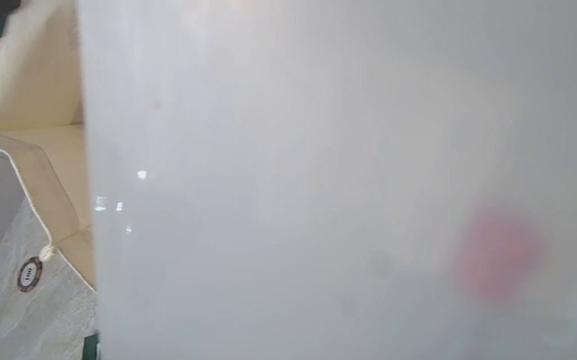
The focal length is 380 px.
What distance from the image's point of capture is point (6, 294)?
1.617ft

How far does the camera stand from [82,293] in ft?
1.431

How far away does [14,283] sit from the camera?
49.3 cm

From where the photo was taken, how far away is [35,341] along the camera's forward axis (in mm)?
444

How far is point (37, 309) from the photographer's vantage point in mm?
459

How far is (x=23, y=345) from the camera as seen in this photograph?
0.450 meters

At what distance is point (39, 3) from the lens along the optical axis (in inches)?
9.76
